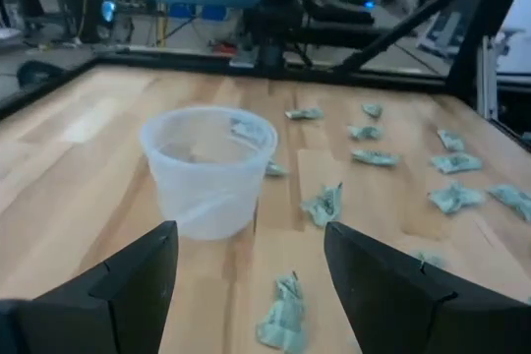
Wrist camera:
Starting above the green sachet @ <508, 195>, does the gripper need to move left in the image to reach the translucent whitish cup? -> yes
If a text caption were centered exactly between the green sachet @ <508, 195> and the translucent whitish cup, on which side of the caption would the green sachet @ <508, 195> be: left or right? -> right
